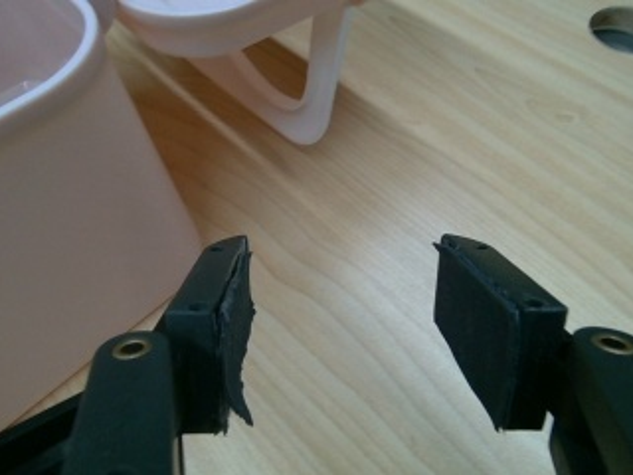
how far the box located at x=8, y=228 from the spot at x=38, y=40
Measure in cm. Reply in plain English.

Between the box located at x=8, y=228 and the spot at x=38, y=40, the distance is 20.1 cm.

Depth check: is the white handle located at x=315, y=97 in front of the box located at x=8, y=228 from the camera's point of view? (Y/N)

N

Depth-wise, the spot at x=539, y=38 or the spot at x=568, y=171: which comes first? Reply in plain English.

In the depth comparison of the spot at x=539, y=38 and the spot at x=568, y=171, the closer one is the spot at x=568, y=171.

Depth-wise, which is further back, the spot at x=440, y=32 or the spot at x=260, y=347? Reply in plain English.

Of the pair the spot at x=440, y=32 and the spot at x=260, y=347, the one farther out is the spot at x=440, y=32.

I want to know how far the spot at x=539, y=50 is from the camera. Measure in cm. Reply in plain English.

The scene depth at the spot at x=539, y=50 is 28.0 cm.

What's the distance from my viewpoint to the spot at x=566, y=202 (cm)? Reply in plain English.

Measured from the camera, the spot at x=566, y=202 is 22.3 cm away.

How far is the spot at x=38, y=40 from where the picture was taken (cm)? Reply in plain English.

Along the camera's viewing axis, the spot at x=38, y=40 is 25.8 cm out.

